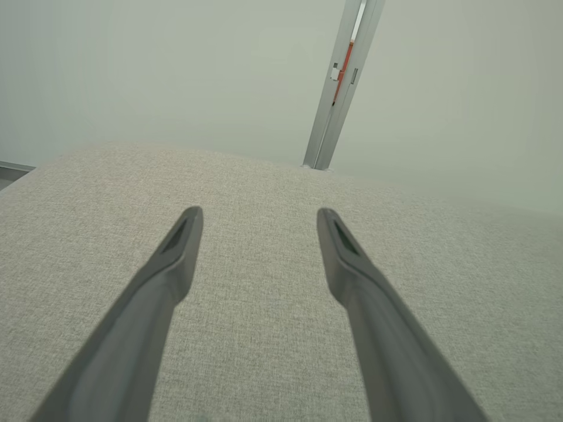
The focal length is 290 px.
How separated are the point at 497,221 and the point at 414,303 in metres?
0.27

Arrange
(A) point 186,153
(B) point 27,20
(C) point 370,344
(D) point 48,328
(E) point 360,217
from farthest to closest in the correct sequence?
(B) point 27,20, (A) point 186,153, (E) point 360,217, (D) point 48,328, (C) point 370,344

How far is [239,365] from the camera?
0.19 meters

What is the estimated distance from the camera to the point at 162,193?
0.32 meters

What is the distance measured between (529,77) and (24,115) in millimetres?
1283

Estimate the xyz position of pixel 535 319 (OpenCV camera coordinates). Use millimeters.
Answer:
(236, 101, 282)

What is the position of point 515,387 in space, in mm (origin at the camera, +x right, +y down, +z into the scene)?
(172, 130, 223)

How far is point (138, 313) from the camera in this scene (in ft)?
0.21

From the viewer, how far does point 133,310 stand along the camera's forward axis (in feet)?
0.21

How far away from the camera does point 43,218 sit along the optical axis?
0.833 feet

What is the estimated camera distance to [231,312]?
21.6 centimetres

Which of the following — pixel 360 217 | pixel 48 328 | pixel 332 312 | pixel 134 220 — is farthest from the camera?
pixel 360 217

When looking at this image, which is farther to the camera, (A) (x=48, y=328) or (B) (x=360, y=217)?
(B) (x=360, y=217)

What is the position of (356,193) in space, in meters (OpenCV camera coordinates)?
(0.105, -0.025, 0.419)

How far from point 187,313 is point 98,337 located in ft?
0.53

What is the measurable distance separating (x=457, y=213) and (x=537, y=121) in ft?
1.71

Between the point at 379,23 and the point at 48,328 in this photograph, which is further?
the point at 379,23

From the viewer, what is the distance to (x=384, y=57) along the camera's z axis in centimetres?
65.1

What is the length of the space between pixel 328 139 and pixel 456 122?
30.8cm

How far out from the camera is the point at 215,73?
2.177ft

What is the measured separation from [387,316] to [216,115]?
0.73 m

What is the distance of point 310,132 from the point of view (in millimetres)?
744
